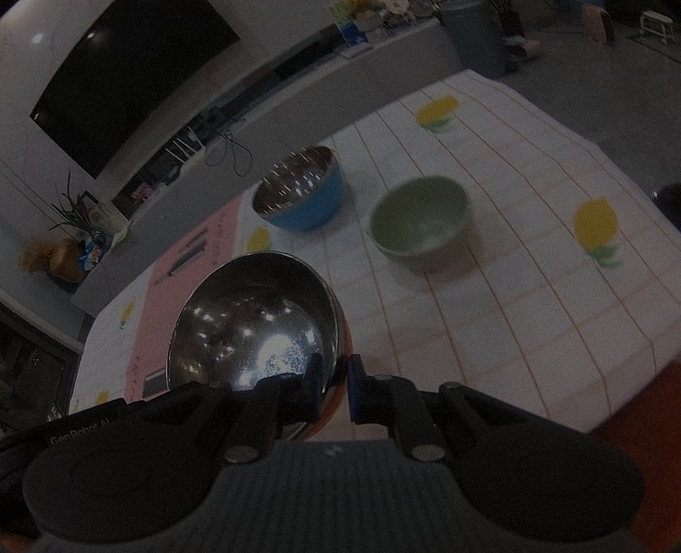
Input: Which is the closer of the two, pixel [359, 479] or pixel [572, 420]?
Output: Pixel [359, 479]
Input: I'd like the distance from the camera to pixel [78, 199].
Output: About 158.5 cm
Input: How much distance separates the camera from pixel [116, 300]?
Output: About 75.7 cm
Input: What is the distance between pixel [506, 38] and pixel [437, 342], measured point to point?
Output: About 172.3 cm
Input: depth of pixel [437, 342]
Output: About 25.7 cm
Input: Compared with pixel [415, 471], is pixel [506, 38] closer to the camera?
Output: No
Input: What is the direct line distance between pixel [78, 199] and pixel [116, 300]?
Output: About 152.5 cm
